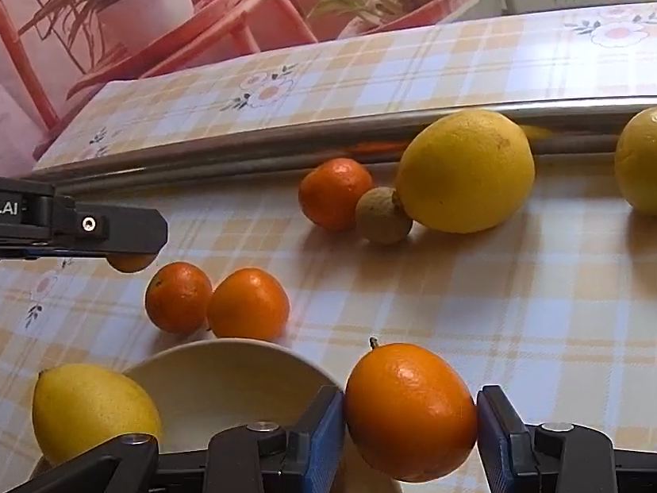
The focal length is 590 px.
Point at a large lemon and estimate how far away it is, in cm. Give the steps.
Pixel: (466, 171)
Edges: (401, 200), (529, 146)
Apparent span = √((529 − 401)² + (200 − 146)²) = 139 px
True span ≈ 6.2 cm
Distance from the camera = focal length × true span / apparent span = 590 × 6.2 / 139 = 26.3 cm
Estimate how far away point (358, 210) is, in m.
0.289
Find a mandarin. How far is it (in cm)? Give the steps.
Pixel: (409, 407)
Edges: (346, 382), (473, 445)
Apparent span = √((473 − 346)² + (445 − 382)²) = 142 px
True span ≈ 3.3 cm
Distance from the camera = focal length × true span / apparent span = 590 × 3.3 / 142 = 13.7 cm
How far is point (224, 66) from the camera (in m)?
0.538
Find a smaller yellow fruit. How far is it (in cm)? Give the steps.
Pixel: (382, 221)
Edges: (366, 193), (394, 243)
Apparent span = √((394 − 366)² + (243 − 193)²) = 57 px
True span ≈ 2.8 cm
Distance from the camera = focal length × true span / apparent span = 590 × 2.8 / 57 = 29.0 cm
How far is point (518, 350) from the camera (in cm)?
23.4
